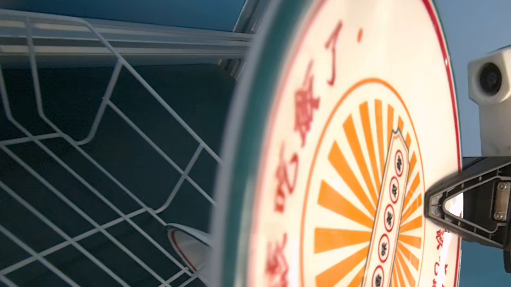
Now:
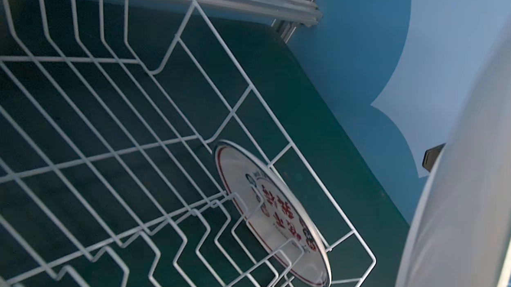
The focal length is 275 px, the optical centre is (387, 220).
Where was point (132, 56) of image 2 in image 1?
[52, 129]
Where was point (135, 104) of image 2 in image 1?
[59, 187]
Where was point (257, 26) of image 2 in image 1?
[202, 68]
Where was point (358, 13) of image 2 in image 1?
hidden
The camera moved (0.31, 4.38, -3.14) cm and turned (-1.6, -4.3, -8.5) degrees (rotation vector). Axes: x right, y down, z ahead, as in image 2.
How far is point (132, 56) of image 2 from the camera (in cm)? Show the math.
In image 1: (52, 129)
Lens distortion: small, but non-square pixels can throw off triangulation
Estimated depth ≈ 34.4 cm
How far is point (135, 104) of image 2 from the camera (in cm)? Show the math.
In image 1: (59, 187)
Lens distortion: small, but non-square pixels can throw off triangulation
Estimated depth ≈ 32.8 cm
